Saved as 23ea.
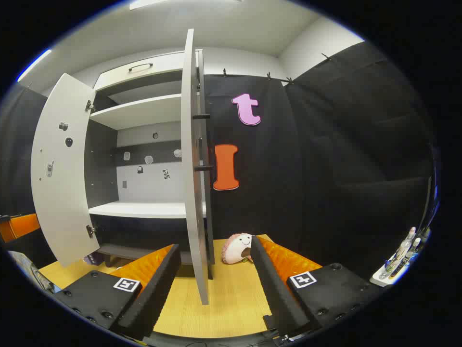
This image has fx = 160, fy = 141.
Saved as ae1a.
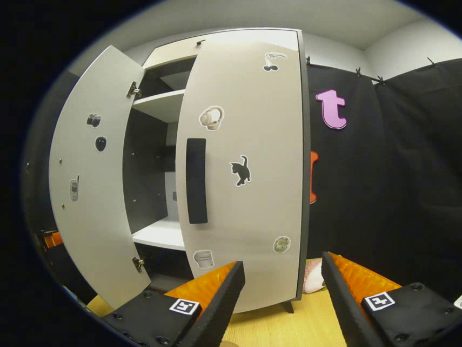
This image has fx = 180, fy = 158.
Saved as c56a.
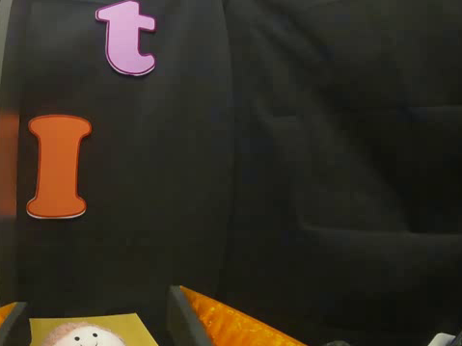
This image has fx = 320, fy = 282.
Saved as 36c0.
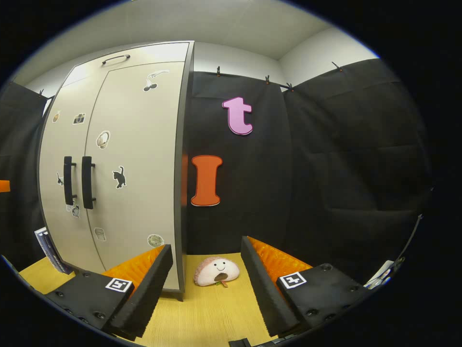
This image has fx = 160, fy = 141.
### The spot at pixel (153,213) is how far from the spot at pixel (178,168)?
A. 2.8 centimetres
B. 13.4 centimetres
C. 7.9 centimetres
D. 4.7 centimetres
B

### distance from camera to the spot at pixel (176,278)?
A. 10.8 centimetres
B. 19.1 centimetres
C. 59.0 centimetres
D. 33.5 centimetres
D

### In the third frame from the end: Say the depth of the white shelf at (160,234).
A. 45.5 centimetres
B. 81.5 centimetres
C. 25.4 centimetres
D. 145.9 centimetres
A

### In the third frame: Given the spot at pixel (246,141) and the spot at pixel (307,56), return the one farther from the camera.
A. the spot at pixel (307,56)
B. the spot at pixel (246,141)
B

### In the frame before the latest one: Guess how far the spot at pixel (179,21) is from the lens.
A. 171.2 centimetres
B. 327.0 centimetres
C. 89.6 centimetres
C

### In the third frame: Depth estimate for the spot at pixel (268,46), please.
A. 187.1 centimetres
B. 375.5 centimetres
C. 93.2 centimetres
C

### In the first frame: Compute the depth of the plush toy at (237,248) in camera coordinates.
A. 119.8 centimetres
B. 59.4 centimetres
B

